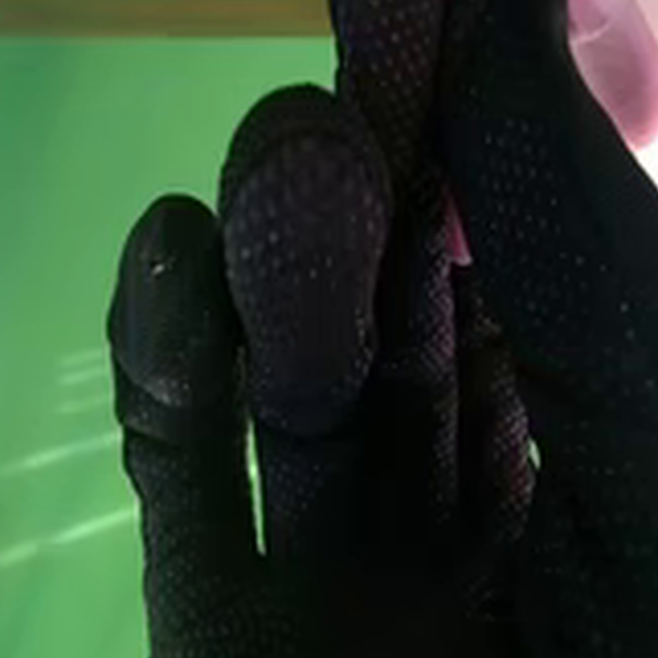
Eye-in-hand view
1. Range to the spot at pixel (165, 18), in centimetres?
Around 31.4 cm
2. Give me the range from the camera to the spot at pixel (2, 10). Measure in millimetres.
Around 276 mm
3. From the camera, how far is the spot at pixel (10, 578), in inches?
Around 40.7 in
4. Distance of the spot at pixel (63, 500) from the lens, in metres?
Around 1.062 m
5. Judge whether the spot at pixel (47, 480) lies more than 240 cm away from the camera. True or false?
False
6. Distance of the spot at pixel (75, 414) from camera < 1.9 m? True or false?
True
